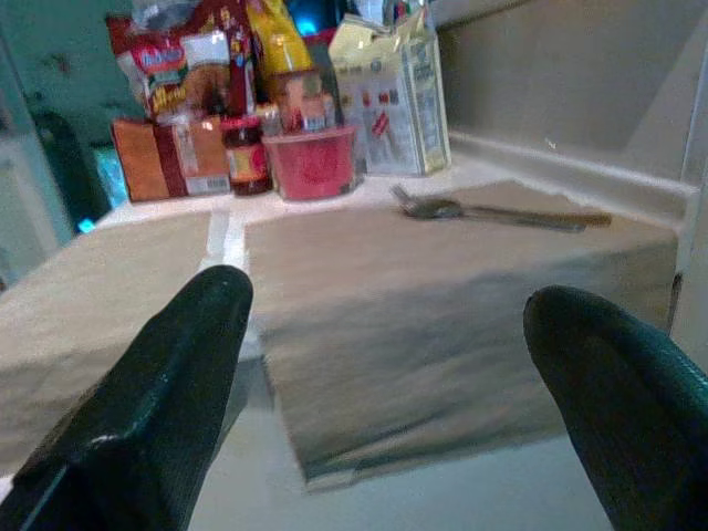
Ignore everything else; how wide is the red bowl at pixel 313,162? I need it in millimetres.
approximately 108 mm
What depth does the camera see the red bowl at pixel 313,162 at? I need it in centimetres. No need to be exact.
approximately 56 cm
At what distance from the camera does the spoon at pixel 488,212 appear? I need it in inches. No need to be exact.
approximately 17 in
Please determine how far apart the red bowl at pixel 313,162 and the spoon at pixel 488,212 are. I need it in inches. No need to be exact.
approximately 9 in
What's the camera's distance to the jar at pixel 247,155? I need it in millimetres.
approximately 632 mm
